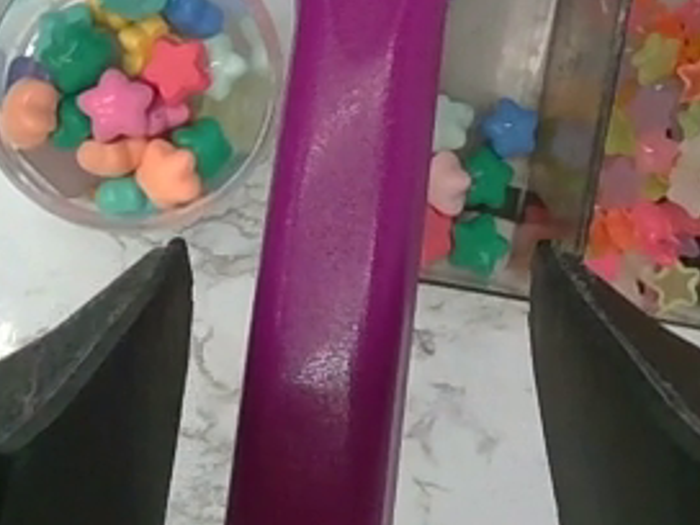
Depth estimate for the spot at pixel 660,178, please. About 39.8 centimetres.
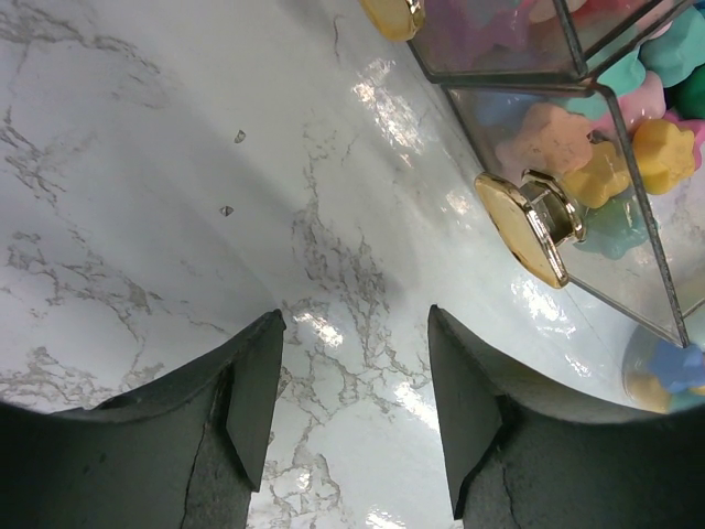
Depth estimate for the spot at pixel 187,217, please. About 13.2 centimetres.
